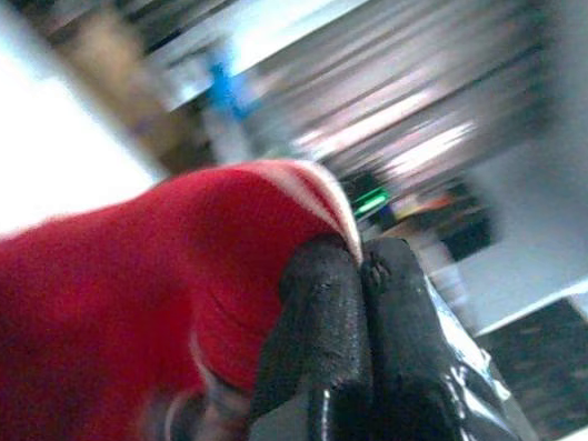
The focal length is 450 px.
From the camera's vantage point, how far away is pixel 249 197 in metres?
0.09

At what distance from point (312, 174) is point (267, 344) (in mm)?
35

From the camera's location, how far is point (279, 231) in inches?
3.43

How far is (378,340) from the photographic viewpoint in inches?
2.56

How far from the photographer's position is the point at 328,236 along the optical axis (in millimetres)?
82

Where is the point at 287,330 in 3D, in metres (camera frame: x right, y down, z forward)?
(-0.001, 0.016, 0.064)

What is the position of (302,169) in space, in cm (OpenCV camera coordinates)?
(0.2, -1.0, 8.8)

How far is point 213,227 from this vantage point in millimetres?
94

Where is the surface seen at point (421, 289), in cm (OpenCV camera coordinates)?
(2.0, 1.1, 7.1)

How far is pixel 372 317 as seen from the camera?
0.07 metres

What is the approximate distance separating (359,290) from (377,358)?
0.042 ft

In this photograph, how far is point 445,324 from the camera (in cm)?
6.5

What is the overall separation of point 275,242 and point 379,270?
0.02 m

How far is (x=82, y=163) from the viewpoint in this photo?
0.47m

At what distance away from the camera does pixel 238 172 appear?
0.308 feet
